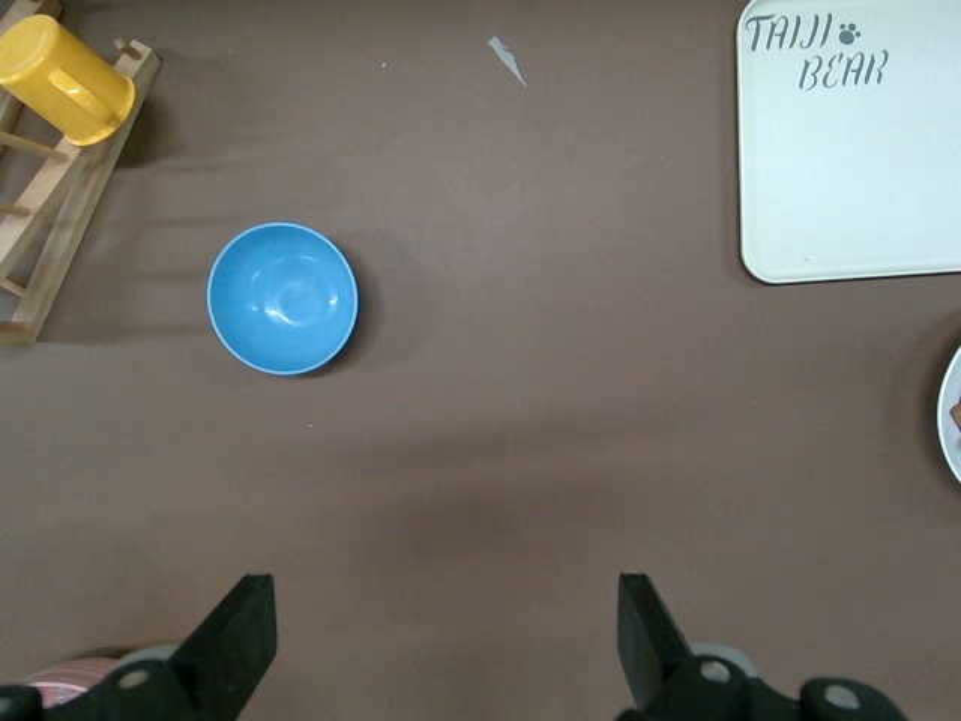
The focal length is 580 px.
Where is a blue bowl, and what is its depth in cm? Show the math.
Location: (284, 298)
Endpoints: (206, 298), (358, 298)
Size in pixels = 358 - 206 = 152 px
Physical size: about 13.3 cm
Distance = focal length * physical size / size in pixels = 580 * 13.3 / 152 = 50.8 cm
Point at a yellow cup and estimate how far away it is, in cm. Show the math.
Location: (62, 78)
Endpoints: (36, 111), (88, 47)
Size in pixels = sqrt((88 - 36)^2 + (111 - 47)^2) = 82 px
Physical size: about 6.6 cm
Distance = focal length * physical size / size in pixels = 580 * 6.6 / 82 = 46.7 cm
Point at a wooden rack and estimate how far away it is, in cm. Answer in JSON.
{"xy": [47, 194], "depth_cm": 50.3}
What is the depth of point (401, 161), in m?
0.548
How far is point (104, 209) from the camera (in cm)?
55.5
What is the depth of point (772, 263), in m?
0.554
